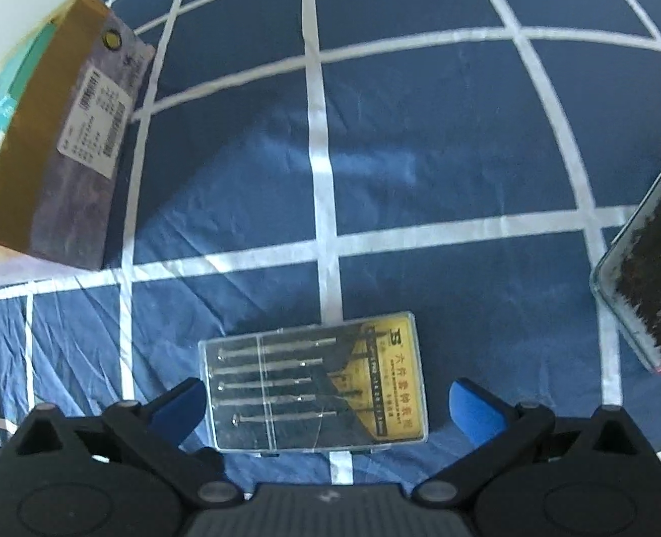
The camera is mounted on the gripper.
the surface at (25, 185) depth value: 19.3 centimeters
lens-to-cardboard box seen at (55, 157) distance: 21.6 centimeters
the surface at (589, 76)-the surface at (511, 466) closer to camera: The surface at (511, 466)
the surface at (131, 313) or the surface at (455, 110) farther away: The surface at (131, 313)
